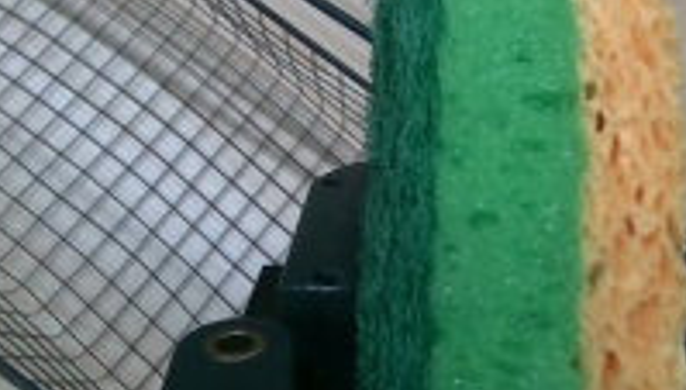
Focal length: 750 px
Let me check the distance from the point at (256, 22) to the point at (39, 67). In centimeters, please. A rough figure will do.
10 centimeters
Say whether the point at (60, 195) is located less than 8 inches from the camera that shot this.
no
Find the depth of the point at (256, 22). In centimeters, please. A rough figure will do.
35 centimeters
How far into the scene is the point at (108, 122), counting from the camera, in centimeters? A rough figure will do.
34 centimeters
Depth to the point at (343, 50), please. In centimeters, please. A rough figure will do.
35 centimeters
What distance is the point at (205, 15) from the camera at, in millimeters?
350 millimeters
